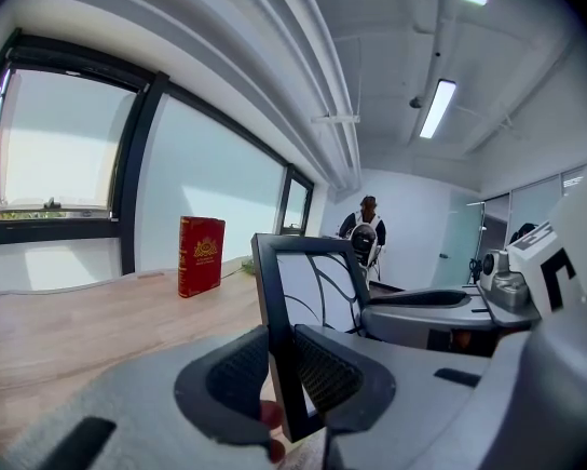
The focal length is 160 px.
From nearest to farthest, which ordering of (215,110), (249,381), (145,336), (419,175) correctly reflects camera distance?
(249,381) → (145,336) → (215,110) → (419,175)

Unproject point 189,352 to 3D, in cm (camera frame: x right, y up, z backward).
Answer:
(-4.6, -5.3, -5.4)

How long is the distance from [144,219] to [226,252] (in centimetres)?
79.4

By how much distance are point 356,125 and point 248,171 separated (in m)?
2.93

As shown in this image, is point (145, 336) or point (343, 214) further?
point (343, 214)

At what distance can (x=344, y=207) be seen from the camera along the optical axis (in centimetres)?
353.9

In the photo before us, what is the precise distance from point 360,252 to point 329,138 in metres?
1.23

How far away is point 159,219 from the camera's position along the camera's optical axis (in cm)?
84.5

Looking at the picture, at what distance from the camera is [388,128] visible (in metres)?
2.81

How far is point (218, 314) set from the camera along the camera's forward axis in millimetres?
421

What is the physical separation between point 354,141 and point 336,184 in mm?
1703

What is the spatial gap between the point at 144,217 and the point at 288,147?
4.620 feet

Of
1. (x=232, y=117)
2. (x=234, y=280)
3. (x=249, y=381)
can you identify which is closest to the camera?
(x=249, y=381)

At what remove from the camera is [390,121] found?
260.3cm

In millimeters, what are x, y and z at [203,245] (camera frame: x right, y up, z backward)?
(-306, -34, -502)

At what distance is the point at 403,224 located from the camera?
3.08 metres

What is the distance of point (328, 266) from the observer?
0.14 meters

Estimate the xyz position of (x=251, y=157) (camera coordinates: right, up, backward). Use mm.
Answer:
(-399, 775, -1501)

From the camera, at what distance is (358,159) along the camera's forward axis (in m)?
2.02

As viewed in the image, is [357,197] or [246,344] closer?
[246,344]

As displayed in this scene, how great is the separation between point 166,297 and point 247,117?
1.29 metres

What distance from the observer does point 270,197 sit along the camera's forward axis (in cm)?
194.0
